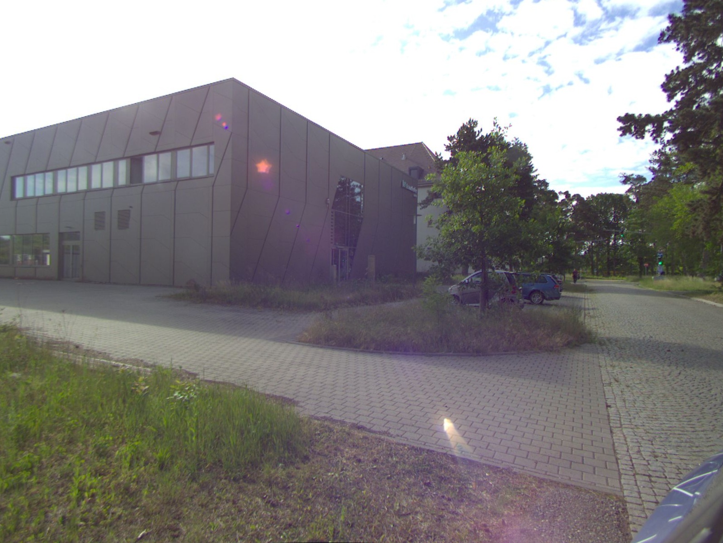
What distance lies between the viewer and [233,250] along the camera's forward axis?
843 inches

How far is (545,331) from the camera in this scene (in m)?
9.49

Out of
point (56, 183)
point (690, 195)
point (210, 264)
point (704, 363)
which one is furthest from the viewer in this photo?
point (690, 195)

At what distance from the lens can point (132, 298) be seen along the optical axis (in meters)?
16.0

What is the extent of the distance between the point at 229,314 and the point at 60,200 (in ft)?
72.7

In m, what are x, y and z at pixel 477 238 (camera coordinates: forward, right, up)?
(12.13, 3.04, 0.84)

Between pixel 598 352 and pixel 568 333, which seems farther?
pixel 568 333

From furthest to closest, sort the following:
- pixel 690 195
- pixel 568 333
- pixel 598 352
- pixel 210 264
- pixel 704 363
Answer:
pixel 690 195, pixel 210 264, pixel 568 333, pixel 598 352, pixel 704 363

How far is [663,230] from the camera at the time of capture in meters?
35.2

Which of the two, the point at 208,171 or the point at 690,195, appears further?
the point at 690,195

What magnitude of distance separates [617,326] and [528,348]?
621 cm

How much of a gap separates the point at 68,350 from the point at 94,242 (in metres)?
22.1

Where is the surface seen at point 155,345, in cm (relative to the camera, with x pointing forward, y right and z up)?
(782, -371, -127)

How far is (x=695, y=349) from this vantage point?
31.4 ft

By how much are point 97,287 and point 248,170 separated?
31.3 feet

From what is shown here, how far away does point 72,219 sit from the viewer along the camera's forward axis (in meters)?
26.8

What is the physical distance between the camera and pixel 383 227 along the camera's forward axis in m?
38.0

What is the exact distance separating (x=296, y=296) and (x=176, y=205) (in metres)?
11.1

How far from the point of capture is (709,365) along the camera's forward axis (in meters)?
7.85

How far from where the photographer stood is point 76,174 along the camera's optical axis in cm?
2697

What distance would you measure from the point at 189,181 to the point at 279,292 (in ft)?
34.6

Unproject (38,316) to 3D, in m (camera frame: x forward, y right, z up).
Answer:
(11.08, -8.42, -1.14)

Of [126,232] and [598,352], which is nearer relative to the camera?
[598,352]
